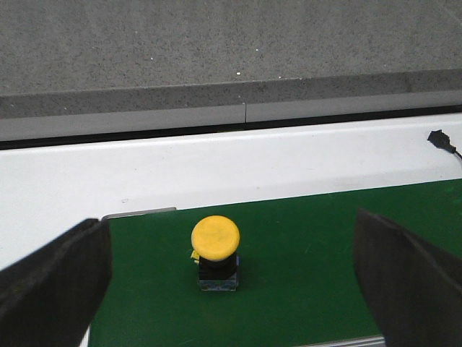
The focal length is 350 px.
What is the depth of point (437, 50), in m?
0.546
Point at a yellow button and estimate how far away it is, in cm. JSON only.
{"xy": [215, 236], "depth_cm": 27.7}
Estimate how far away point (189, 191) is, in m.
0.487
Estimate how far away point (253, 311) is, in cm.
31.1
